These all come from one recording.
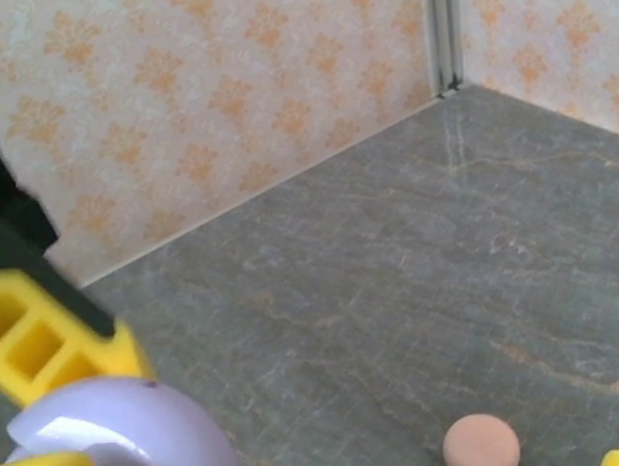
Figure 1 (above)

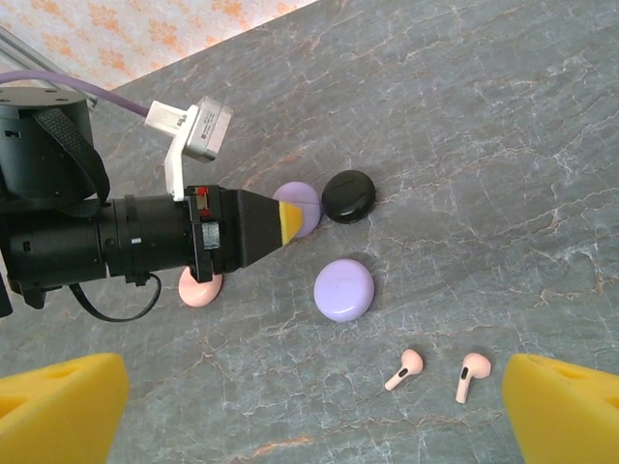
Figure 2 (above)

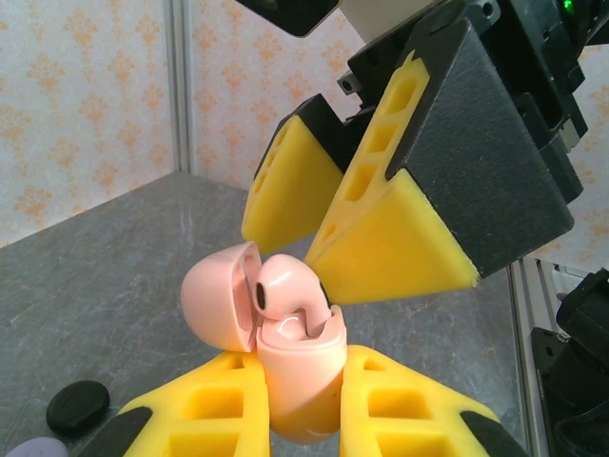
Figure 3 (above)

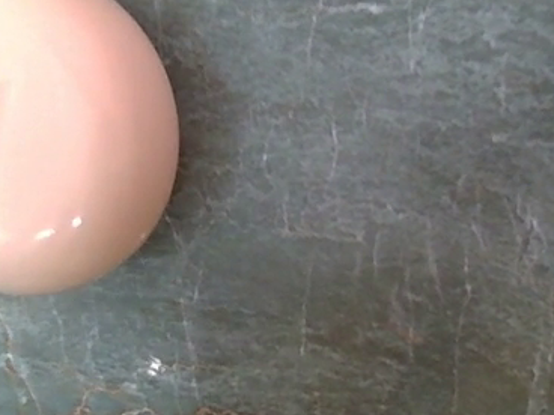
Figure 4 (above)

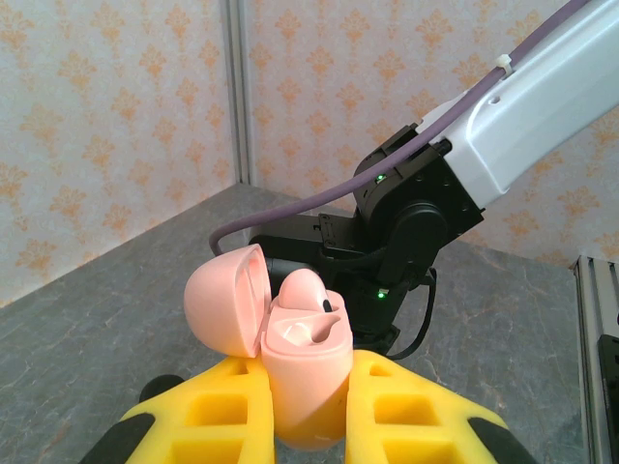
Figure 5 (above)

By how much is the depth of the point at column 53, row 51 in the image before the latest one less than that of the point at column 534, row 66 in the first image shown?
64.7 cm

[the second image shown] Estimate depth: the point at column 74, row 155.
21.8 cm

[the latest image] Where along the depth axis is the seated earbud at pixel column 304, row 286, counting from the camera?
10.0 cm

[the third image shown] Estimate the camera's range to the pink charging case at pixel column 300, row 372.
7.5 cm

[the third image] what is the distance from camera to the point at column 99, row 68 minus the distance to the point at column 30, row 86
9.1 cm

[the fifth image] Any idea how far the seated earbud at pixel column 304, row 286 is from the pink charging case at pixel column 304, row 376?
2.9 cm

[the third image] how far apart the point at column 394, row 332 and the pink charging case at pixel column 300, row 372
43.2 cm

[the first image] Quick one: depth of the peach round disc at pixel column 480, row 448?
35.5 cm

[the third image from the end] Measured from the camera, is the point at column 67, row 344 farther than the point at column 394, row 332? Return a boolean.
False

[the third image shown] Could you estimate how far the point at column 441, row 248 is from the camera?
8.3 cm

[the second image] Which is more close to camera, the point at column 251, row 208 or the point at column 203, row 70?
The point at column 251, row 208

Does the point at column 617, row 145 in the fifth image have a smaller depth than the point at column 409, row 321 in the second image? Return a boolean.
False

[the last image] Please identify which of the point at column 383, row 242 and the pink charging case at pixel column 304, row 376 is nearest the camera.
The pink charging case at pixel column 304, row 376

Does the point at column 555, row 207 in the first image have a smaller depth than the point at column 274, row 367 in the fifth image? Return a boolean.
False

